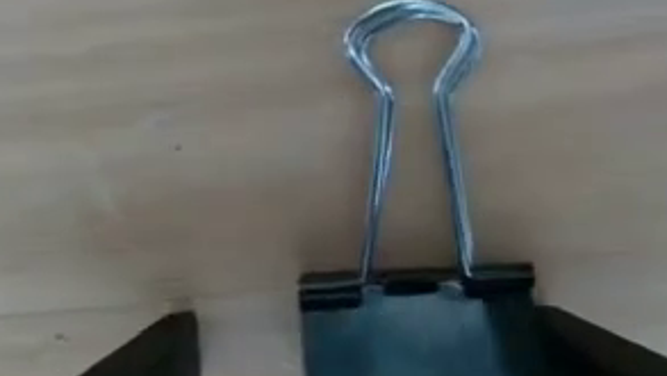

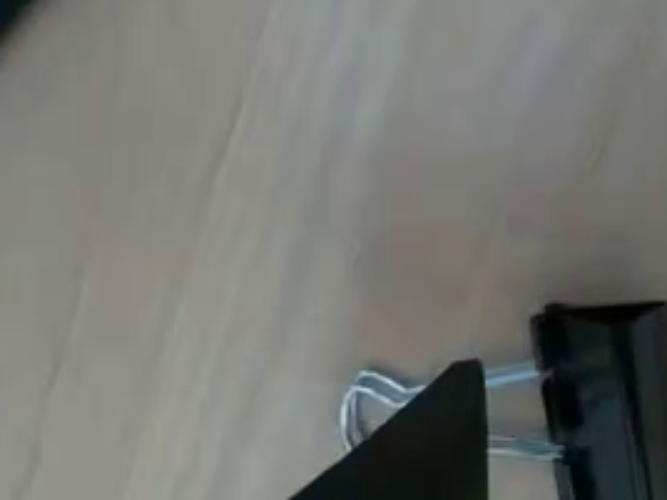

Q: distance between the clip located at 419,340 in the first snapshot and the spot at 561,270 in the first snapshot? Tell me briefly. Close to 2.2 cm.
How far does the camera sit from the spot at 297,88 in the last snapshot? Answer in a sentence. I'd estimate 13.1 cm.
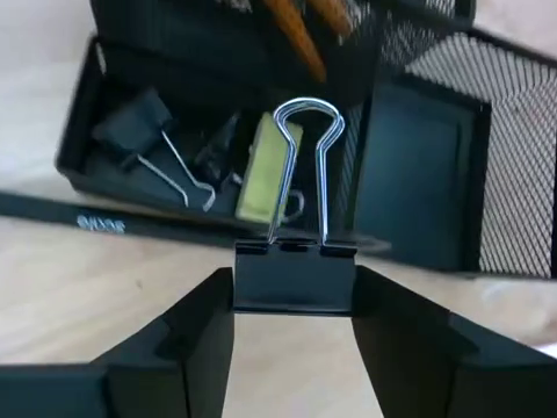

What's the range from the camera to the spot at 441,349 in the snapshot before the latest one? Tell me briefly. Roughly 13.0 cm from the viewpoint.
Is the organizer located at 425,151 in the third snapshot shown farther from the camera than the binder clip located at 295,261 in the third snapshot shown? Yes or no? Yes.
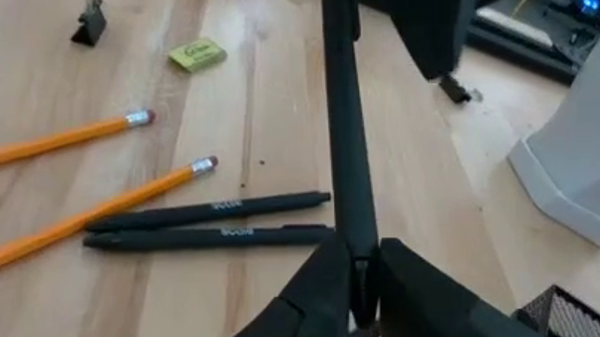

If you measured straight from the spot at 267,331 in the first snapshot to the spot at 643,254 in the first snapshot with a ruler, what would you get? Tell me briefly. 5.4 cm or so.
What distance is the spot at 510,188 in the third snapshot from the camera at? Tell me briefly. 19.9 cm, roughly.
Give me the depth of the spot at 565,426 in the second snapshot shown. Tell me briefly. 12.0 cm from the camera.
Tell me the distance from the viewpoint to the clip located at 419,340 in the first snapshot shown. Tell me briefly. Around 10.3 cm.
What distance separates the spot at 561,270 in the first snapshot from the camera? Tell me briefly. Around 10.5 cm.
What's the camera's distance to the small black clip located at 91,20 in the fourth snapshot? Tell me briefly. Around 32.3 cm.
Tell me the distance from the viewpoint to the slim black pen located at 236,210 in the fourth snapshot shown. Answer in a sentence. The camera is 26.8 cm from the slim black pen located at 236,210 in the fourth snapshot shown.
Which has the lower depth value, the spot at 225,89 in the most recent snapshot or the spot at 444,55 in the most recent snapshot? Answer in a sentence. The spot at 444,55 in the most recent snapshot is nearer.
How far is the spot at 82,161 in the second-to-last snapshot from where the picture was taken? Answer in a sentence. Its depth is about 14.6 cm.
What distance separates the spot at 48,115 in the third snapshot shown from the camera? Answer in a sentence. The depth is 15.3 cm.
